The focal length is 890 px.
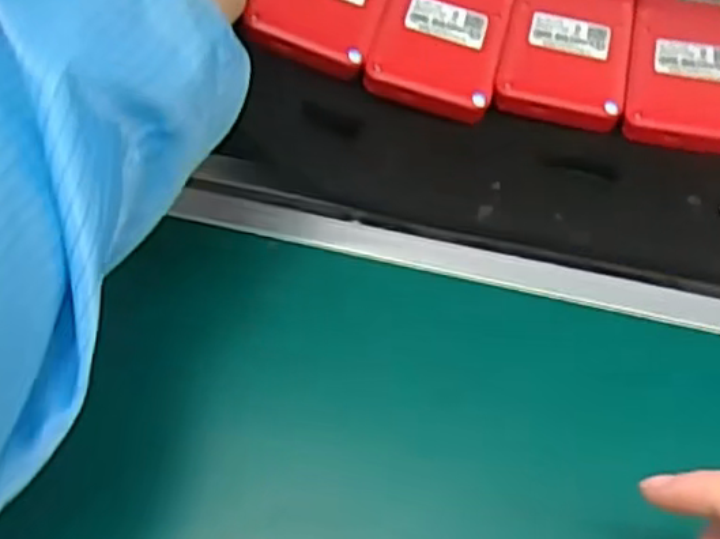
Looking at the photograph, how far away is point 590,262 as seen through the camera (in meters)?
0.403

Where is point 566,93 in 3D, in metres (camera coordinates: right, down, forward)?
(0.100, -0.085, 0.426)

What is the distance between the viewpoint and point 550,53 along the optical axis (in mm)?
439

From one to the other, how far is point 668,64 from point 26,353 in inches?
12.85

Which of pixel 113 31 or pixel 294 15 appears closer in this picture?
pixel 113 31

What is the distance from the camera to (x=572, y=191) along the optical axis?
42.1cm

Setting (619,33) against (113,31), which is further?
(619,33)

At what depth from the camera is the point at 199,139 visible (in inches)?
13.49

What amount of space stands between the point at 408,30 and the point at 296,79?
0.212 feet

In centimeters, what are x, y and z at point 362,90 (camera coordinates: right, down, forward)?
(0.1, -8.6, 42.9)

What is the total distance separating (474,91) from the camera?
1.387 feet

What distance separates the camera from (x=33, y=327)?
0.270m

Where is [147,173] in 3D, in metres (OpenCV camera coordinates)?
(-0.077, -0.035, 0.329)

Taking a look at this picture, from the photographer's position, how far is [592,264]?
40.2 cm

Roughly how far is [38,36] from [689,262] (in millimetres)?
280

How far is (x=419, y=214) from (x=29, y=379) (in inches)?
8.22

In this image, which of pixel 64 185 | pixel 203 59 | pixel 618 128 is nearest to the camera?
pixel 64 185

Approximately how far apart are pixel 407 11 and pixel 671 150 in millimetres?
147

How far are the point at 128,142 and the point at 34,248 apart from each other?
0.197ft

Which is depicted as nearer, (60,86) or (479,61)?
(60,86)

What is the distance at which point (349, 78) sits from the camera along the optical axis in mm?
427

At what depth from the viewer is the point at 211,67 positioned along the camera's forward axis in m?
0.334

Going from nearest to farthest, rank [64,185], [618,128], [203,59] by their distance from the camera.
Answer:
1. [64,185]
2. [203,59]
3. [618,128]
